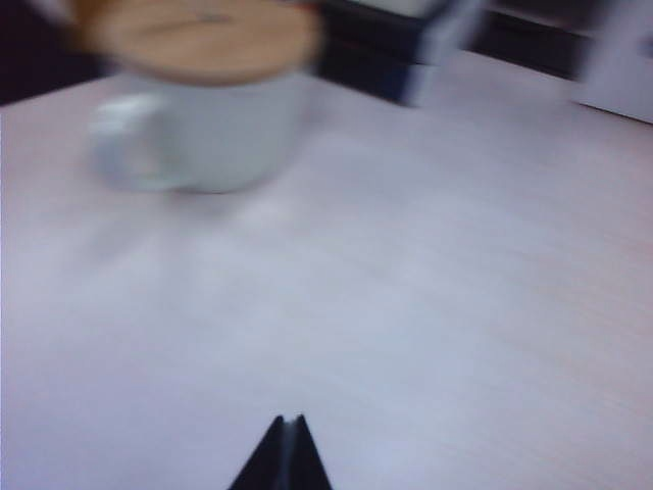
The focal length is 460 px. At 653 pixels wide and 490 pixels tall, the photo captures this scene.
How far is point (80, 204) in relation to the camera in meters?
0.24

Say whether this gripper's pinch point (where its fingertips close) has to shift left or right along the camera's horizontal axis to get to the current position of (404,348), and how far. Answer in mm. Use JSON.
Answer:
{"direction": "right", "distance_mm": 41}

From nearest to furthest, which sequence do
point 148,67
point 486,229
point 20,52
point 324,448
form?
1. point 324,448
2. point 148,67
3. point 486,229
4. point 20,52

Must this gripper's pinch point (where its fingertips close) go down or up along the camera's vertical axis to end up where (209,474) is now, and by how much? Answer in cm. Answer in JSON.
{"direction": "down", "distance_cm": 4.3}

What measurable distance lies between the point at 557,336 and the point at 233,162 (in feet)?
0.59

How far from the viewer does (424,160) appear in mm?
302

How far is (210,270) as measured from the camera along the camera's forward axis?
8.80 inches

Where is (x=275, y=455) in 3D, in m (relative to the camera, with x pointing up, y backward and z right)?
(-0.038, -0.083, -0.010)

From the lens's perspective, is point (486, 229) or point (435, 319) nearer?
point (435, 319)

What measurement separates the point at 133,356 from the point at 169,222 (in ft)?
0.26

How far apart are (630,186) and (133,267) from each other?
12.03 inches

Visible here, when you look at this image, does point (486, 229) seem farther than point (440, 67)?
No

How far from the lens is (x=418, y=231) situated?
0.26 m

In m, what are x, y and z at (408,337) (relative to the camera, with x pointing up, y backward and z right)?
(-0.042, -0.209, 0.034)

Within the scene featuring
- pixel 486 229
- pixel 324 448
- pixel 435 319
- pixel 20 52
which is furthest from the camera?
pixel 20 52

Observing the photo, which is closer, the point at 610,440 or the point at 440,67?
the point at 610,440

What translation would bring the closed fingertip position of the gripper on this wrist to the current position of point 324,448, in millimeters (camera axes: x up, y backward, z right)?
(-39, -76, 6)

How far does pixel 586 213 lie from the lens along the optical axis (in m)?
0.28

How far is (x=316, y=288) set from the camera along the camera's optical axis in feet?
0.73

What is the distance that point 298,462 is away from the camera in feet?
0.27

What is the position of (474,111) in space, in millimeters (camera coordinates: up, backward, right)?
(100, -352, 108)

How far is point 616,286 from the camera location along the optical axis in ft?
0.80

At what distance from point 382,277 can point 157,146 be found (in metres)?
0.13

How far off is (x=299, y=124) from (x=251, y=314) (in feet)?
0.52

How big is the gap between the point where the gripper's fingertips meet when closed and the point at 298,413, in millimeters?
89

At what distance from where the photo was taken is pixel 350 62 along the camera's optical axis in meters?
0.35

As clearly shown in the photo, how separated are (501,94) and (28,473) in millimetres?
379
